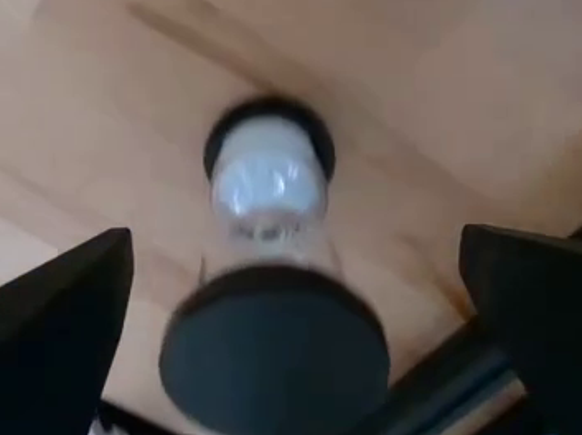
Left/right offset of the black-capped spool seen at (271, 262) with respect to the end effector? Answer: Left 0.3 inches.
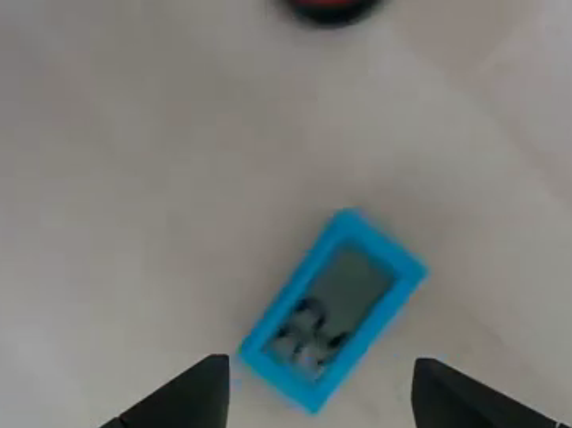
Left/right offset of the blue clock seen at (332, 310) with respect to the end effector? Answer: Right 0.4 inches.
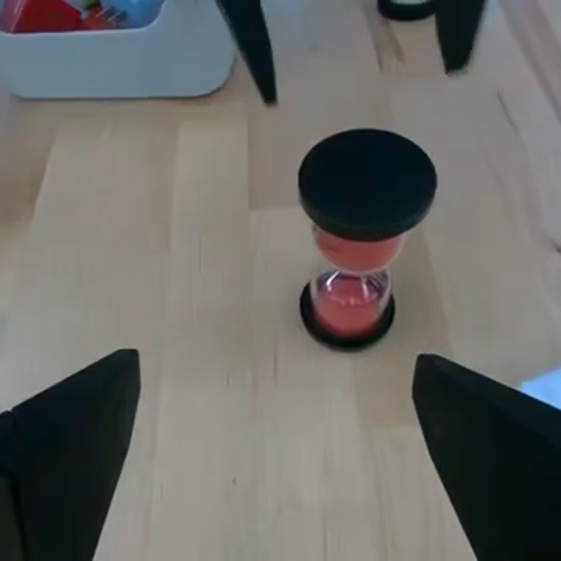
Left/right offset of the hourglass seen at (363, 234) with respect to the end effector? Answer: Right 1.3 inches.
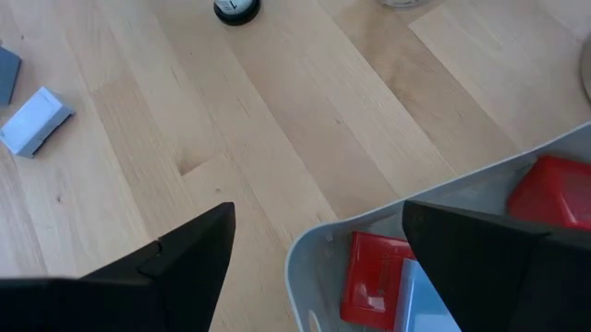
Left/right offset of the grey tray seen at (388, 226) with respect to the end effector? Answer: Right 2.3 inches.
